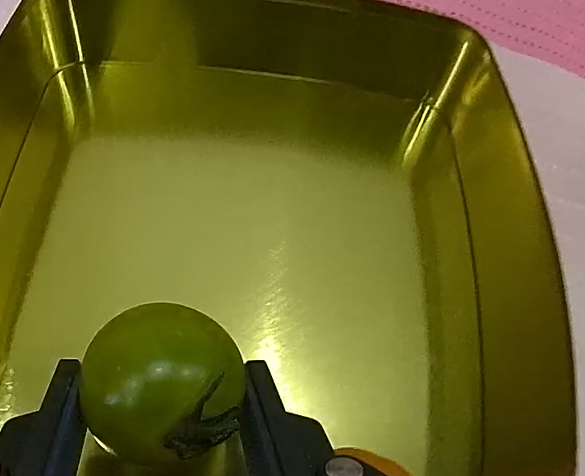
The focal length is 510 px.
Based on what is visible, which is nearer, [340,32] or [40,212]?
[40,212]

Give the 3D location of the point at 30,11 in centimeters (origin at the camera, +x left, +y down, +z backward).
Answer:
(9.1, -8.5, -15.4)

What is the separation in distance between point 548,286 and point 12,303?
165 mm

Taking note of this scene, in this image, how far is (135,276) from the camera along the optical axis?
0.159m

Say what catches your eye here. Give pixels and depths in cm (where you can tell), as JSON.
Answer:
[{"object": "gold tin", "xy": [250, 196], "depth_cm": 18.1}, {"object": "orange fruit", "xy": [390, 470]}, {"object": "green tomato", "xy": [159, 381], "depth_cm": 9.6}]

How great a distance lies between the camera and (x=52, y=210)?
164 millimetres

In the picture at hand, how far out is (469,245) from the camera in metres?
0.188

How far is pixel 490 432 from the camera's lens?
0.150 meters

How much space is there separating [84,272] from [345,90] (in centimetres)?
13.2

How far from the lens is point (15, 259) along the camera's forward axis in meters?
0.152

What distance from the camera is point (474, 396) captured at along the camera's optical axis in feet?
0.527

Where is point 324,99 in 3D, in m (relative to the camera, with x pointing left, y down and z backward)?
(-0.015, -0.058, -0.209)

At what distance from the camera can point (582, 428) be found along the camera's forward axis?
162 millimetres

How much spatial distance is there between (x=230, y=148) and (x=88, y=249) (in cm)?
6.6

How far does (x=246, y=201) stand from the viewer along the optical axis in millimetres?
179

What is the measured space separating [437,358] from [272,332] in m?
0.058

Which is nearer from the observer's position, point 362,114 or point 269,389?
point 269,389

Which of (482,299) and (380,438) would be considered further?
(482,299)
